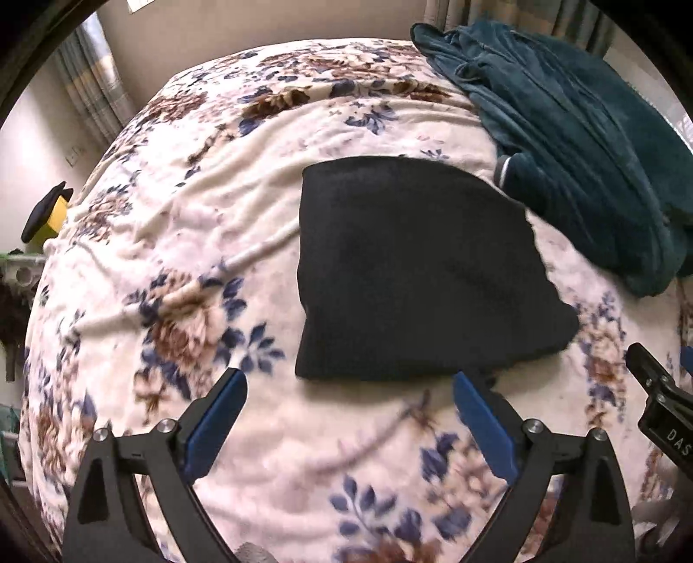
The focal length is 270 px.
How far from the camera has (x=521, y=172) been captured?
299mm

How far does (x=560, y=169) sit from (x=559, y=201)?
57mm

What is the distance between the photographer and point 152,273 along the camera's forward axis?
0.707 ft

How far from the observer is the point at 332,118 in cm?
34.3

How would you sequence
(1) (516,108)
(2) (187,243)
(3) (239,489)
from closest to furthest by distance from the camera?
(3) (239,489)
(2) (187,243)
(1) (516,108)

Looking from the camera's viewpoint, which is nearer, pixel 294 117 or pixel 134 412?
pixel 134 412

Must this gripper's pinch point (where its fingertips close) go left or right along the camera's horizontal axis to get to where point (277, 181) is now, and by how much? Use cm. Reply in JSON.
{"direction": "left", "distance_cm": 7.8}

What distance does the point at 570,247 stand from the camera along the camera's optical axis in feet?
0.970

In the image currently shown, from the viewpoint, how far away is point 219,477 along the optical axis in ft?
0.564

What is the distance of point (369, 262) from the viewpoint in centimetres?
21.7

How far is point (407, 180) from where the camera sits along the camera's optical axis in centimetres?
24.9

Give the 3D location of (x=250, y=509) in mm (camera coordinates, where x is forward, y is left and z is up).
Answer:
(161, 83, -185)

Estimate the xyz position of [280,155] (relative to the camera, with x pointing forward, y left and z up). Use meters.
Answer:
(0.294, 0.083, 0.172)

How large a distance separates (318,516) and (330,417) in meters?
0.096

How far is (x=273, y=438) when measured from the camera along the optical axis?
193 mm

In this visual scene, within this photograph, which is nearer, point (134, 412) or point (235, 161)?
point (134, 412)

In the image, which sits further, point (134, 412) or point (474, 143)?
point (474, 143)

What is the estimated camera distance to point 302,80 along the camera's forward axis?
370mm

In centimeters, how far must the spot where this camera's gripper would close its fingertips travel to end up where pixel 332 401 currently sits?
9.9

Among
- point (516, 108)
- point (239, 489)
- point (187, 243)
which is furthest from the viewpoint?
point (516, 108)

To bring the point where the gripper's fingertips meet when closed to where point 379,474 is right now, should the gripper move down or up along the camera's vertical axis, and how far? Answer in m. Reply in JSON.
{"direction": "down", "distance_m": 0.118}

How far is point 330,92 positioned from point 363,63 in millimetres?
161

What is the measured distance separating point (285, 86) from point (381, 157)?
27.6 centimetres

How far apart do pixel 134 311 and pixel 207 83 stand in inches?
22.69

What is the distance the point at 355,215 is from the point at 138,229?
247mm

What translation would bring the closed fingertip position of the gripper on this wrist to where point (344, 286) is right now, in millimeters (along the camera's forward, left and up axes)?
(82, 3, 40)

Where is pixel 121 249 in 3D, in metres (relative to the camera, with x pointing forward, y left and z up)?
(0.223, 0.260, 0.051)
